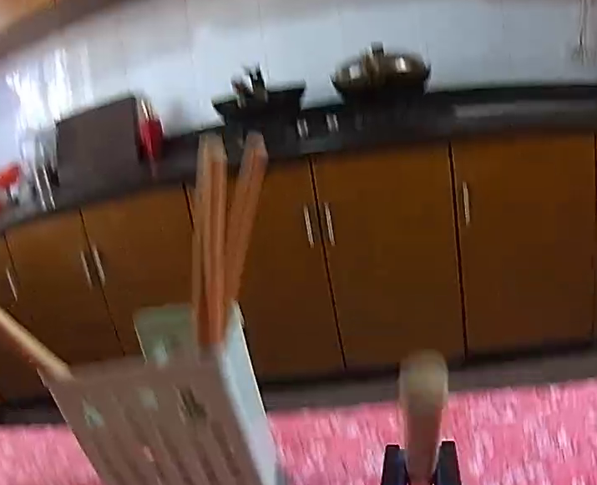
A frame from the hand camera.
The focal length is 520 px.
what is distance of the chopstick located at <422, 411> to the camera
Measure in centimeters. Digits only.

9.4

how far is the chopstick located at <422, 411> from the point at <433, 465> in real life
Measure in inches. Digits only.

0.7

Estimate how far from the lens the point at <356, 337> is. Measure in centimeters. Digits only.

156.0

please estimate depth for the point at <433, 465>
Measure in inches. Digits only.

4.0

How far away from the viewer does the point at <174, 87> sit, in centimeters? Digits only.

200.9

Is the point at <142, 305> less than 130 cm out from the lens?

No

